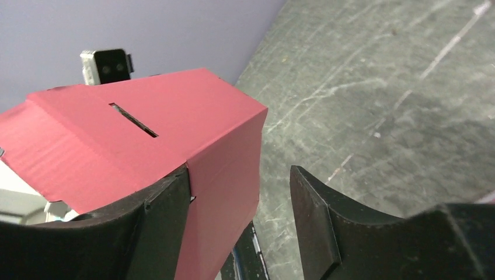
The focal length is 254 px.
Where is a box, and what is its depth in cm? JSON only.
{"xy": [146, 125], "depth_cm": 14.9}
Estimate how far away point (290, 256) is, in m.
0.357
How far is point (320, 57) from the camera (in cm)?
46.1
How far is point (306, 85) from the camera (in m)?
0.466
